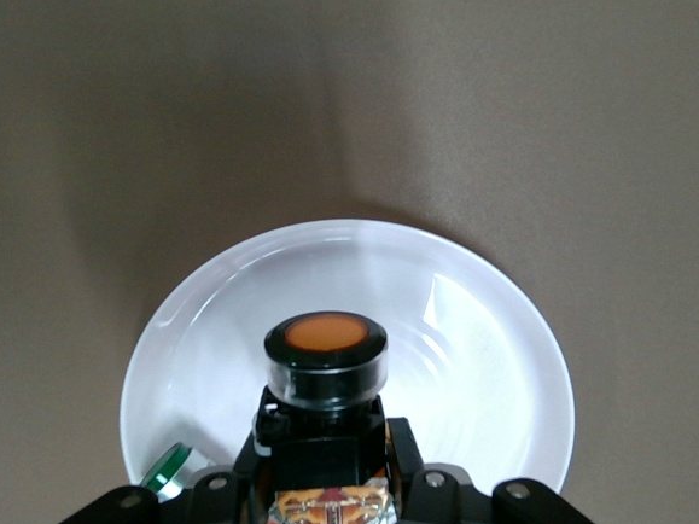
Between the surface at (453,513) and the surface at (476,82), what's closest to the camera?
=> the surface at (453,513)
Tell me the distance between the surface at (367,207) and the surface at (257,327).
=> 6.7 cm
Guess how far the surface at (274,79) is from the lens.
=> 17.7 cm
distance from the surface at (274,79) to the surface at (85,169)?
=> 8.2 cm
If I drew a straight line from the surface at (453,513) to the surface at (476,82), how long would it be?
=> 14.7 cm
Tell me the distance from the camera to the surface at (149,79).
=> 17.8 cm
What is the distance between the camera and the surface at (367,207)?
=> 18.8 cm
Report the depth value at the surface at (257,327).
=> 19.4 cm
